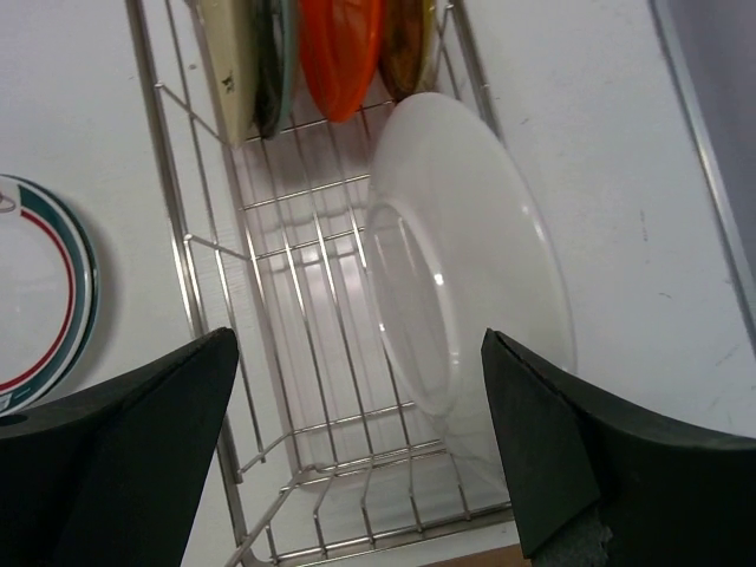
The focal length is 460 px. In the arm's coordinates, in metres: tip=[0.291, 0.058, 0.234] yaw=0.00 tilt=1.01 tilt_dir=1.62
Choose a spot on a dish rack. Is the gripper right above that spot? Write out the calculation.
Dish rack: pixel (337, 469)
Going straight down, the gripper lands at: (392, 343)
Offset right in the image ~ -0.043 m
Offset up in the image ~ -0.098 m
Image right, in the arm's axes = (cos(yaw), sin(yaw)) = (cos(0.00), sin(0.00)) = (1.000, 0.000)
Image up, in the arm's axes = (-sin(yaw), cos(yaw)) = (0.000, 1.000)
Move = offset right * image right + offset up * image up = -0.043 * (1.000, 0.000) + (-0.098) * (0.000, 1.000) = (-0.043, -0.098) m
New position = tip + move = (0.291, 0.058) + (-0.043, -0.098) = (0.248, -0.040) m
Length of the move = sqrt((-0.043)**2 + (-0.098)**2) = 0.107 m
Lined up (within 0.02 m)? 0.107 >= 0.02, so no
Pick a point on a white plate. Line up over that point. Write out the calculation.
White plate: pixel (463, 262)
Going straight down, the gripper lands at: (392, 343)
Offset right in the image ~ 0.037 m
Offset up in the image ~ 0.031 m
Image right, in the arm's axes = (cos(yaw), sin(yaw)) = (cos(0.00), sin(0.00)) = (1.000, 0.000)
Image up, in the arm's axes = (-sin(yaw), cos(yaw)) = (0.000, 1.000)
Move = offset right * image right + offset up * image up = 0.037 * (1.000, 0.000) + 0.031 * (0.000, 1.000) = (0.037, 0.031) m
New position = tip + move = (0.291, 0.058) + (0.037, 0.031) = (0.328, 0.089) m
Length of the move = sqrt(0.037**2 + 0.031**2) = 0.048 m
Lined up already (within 0.02 m)? 0.048 >= 0.02, so no
